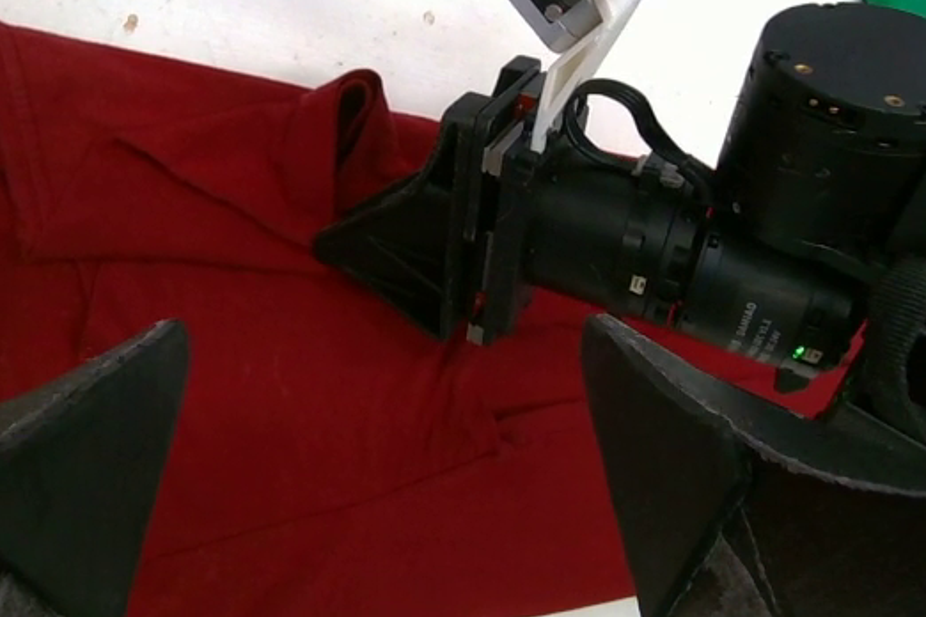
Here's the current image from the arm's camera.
How distant is the red cloth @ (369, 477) from the gripper fingertips, in cm? Return JSON. Answer: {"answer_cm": 20.0}
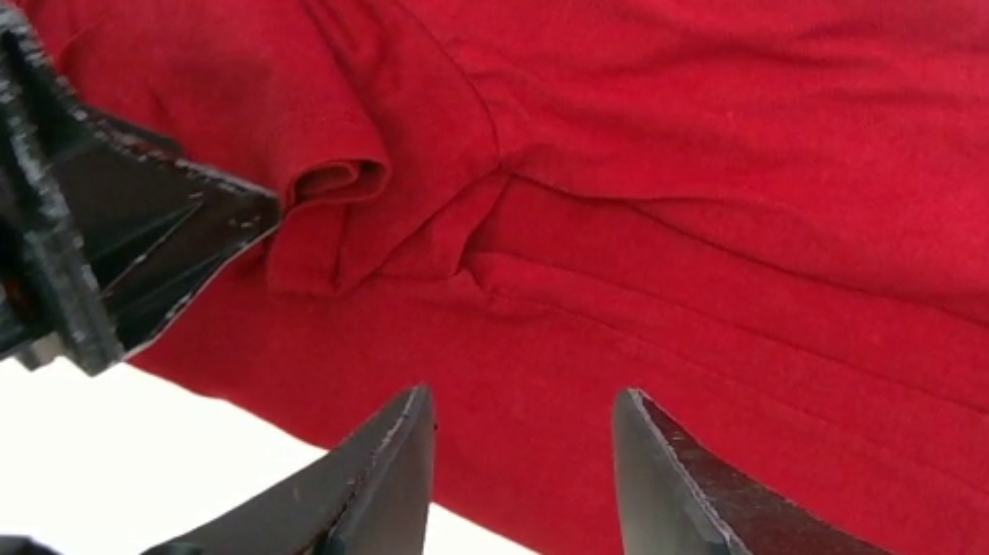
How distant is the red cloth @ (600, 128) from the gripper fingertips, in cm? Return JSON. Answer: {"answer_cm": 17.2}
